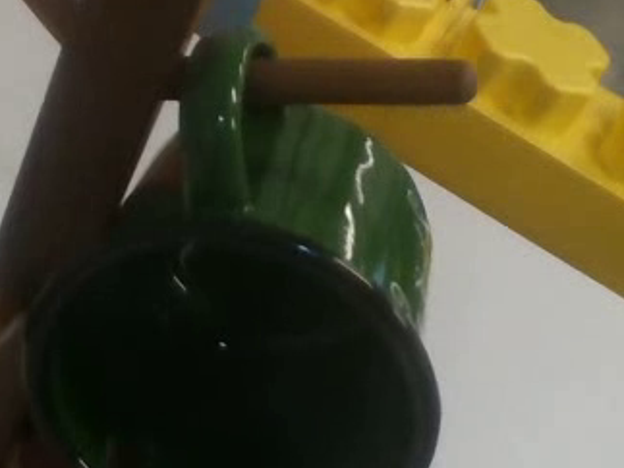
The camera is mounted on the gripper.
Given point (x=165, y=362) and point (x=489, y=49), return the one closer to the camera.
Looking at point (x=165, y=362) and point (x=489, y=49), the camera sits closer to point (x=165, y=362).
What distance separates point (x=346, y=405) from the camera?
The estimated depth of point (x=346, y=405) from the camera is 9.7 in.
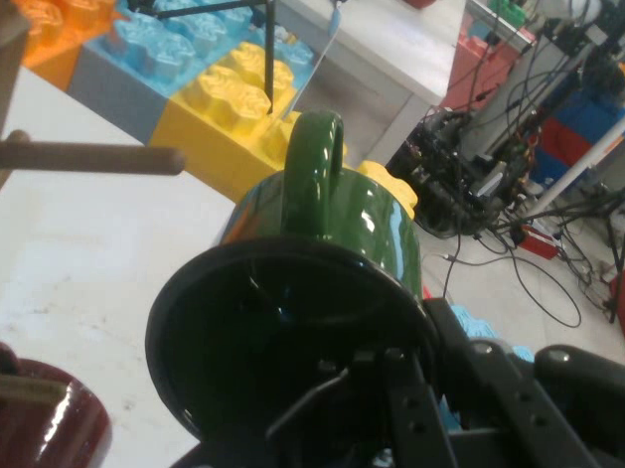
Given point (x=250, y=82) and point (x=317, y=41), return the one closer to the camera.
Looking at point (x=250, y=82) and point (x=317, y=41), the camera sits closer to point (x=250, y=82).
What distance separates point (x=78, y=338) from the camera?
The estimated depth of point (x=78, y=338) from the camera is 18.6 in.
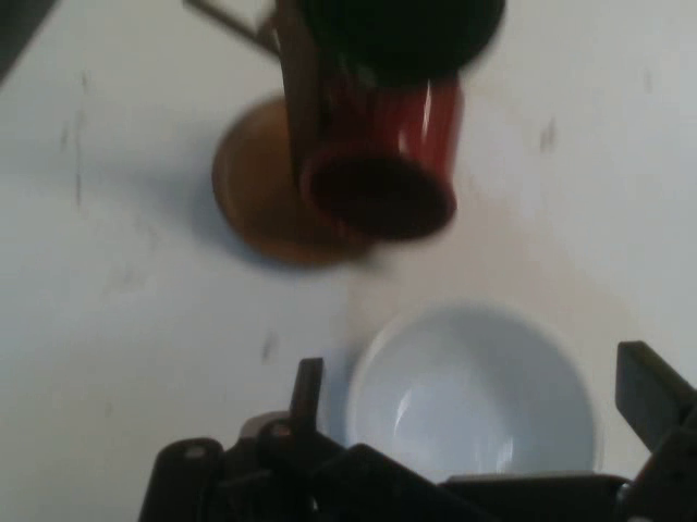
Given point (x=175, y=108) and point (x=212, y=345), return the one closer to the camera.
Looking at point (x=175, y=108) and point (x=212, y=345), the camera sits closer to point (x=212, y=345).
What distance separates point (x=3, y=137) from the camera?
The estimated depth of point (x=3, y=137) from the camera is 20.0 in.
